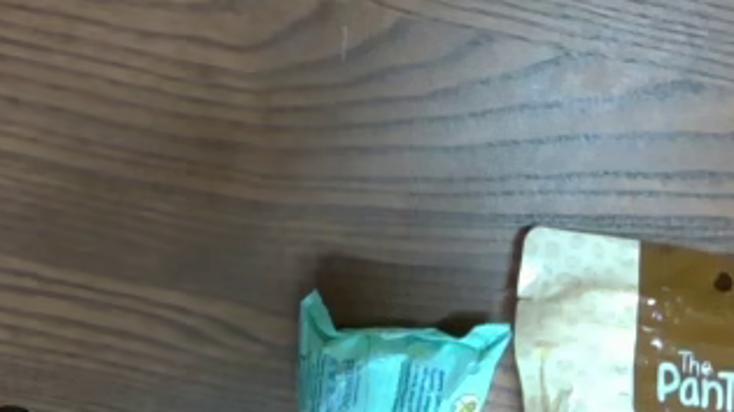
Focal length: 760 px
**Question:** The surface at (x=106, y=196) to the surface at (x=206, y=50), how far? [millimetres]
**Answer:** 69 millimetres

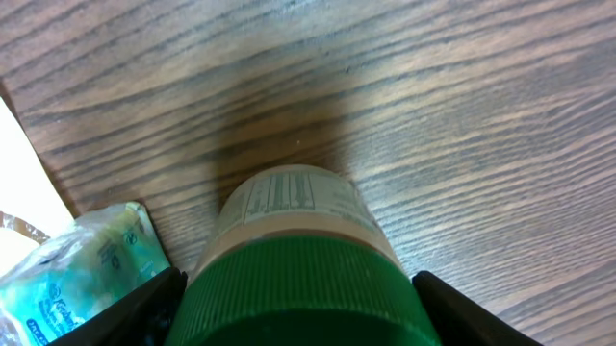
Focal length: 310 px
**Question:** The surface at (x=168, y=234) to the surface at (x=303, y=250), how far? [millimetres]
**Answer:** 90 millimetres

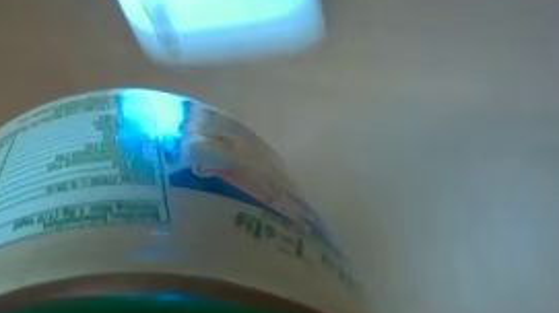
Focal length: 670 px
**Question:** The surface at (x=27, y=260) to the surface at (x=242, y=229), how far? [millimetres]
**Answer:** 24 millimetres

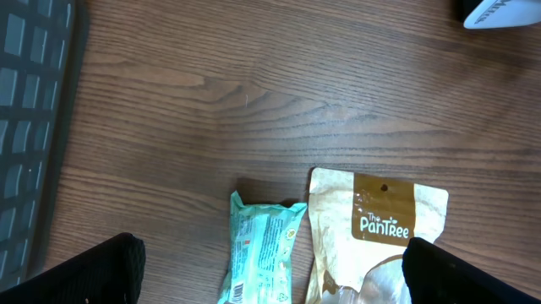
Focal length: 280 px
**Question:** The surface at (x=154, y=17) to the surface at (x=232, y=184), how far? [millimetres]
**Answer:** 192 millimetres

